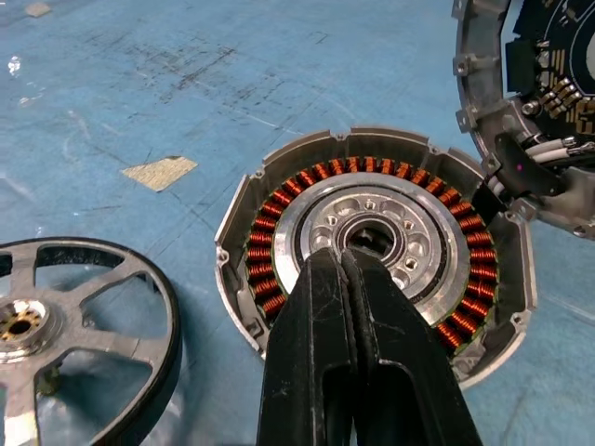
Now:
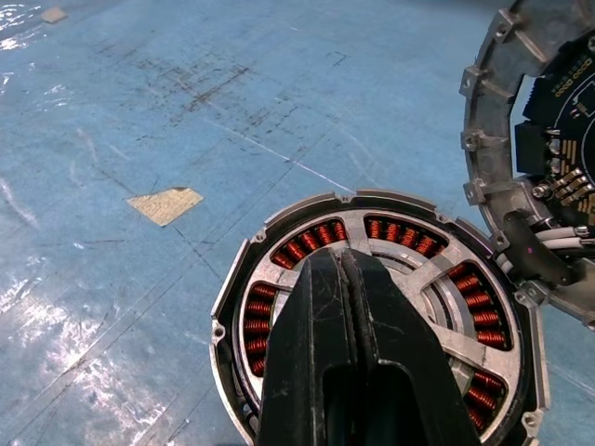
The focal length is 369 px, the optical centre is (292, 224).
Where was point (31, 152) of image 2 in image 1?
[22, 134]
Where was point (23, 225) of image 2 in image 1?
[18, 198]
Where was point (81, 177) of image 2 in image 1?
[74, 153]
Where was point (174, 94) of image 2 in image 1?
[162, 75]
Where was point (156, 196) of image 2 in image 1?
[150, 165]
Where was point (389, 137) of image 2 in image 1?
[373, 102]
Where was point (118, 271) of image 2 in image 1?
[117, 234]
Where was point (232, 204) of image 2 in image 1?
[226, 169]
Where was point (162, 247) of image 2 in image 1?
[159, 210]
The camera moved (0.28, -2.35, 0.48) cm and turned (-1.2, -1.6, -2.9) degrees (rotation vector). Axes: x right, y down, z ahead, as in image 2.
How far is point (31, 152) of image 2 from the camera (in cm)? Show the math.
Match in image 1: (22, 134)
Lens distortion: small
With the camera's turn undone = (22, 134) rotated by (1.2, 1.6, 2.9) degrees = (41, 114)
Shift in y = 114 - 152 = -38 px
Pixels from centre = 114 - 224 = -110 px
Depth = (focal length * move down - pixels from centre * move ahead) / shift = (369 * (-2.35) - (-110) * 0.48) / (-38) = (-867.15 - (-52.8)) / (-38) = -814.35 / (-38) = 21.4 cm
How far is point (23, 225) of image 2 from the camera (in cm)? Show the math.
Match in image 1: (18, 198)
Lens distortion: small
With the camera's turn undone = (18, 198) rotated by (1.2, 1.6, 2.9) degrees = (35, 177)
Shift in y = 177 - 225 = -48 px
Pixels from centre = 177 - 224 = -47 px
Depth = (focal length * move down - pixels from centre * move ahead) / shift = (369 * (-2.35) - (-47) * 0.48) / (-48) = (-867.15 - (-22.56)) / (-48) = -844.59 / (-48) = 17.6 cm
